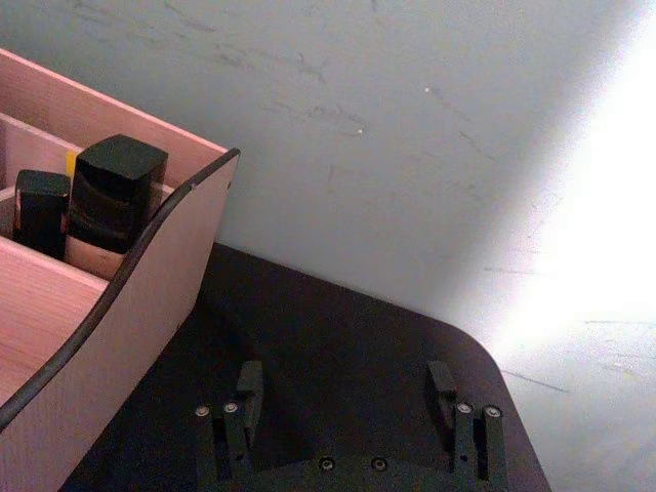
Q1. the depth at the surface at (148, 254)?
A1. ~17.3 centimeters

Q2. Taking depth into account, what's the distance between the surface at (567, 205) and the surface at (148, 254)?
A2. ~36.1 centimeters

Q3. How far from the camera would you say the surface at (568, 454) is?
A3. ~56.2 centimeters

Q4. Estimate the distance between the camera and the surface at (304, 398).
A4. ~29.0 centimeters

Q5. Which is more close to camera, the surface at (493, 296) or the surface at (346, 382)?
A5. the surface at (346, 382)

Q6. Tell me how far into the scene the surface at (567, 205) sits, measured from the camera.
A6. ~37.0 centimeters

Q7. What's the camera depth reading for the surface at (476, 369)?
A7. ~39.9 centimeters

